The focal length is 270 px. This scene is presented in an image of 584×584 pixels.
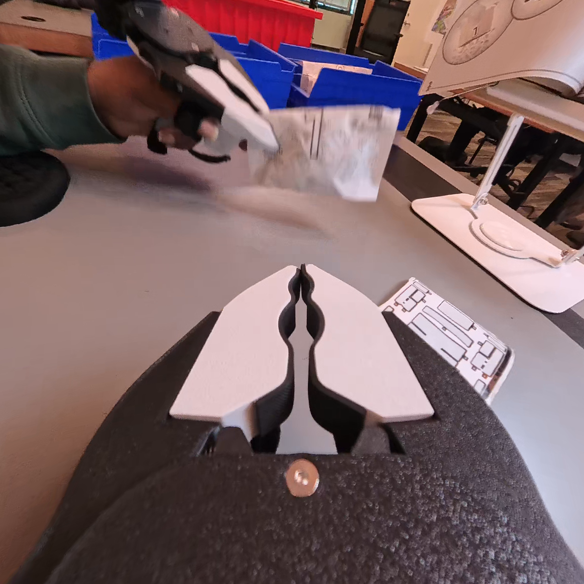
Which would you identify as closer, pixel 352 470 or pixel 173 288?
pixel 352 470

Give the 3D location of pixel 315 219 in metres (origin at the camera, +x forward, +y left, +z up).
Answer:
(0.334, -0.031, 0.090)

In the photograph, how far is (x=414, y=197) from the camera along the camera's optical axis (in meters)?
0.418

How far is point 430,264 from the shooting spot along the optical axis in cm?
31.0

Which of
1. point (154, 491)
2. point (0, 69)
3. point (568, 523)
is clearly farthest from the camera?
point (0, 69)

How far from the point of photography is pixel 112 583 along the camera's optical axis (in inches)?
1.61

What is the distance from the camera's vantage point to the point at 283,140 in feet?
0.838

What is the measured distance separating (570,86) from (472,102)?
5.754 feet

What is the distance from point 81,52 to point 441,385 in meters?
0.765

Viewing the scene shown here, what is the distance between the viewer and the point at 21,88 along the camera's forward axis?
0.805 feet

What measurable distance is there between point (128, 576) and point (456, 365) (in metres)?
0.236

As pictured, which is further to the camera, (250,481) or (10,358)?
(10,358)

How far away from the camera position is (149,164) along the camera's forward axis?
0.357 meters

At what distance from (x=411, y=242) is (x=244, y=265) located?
209mm

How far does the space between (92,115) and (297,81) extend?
21.77 inches

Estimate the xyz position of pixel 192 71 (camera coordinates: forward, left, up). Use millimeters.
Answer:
(226, 81, 183)

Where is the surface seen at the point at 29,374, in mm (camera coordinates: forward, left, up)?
(172, 155, -49)

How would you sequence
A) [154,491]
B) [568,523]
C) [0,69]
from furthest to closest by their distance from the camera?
[0,69] → [568,523] → [154,491]

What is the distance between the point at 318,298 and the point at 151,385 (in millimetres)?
59

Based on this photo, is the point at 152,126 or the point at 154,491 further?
the point at 152,126

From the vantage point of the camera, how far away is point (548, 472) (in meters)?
0.177

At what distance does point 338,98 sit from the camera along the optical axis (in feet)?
1.755

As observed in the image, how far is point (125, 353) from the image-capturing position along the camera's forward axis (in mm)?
189
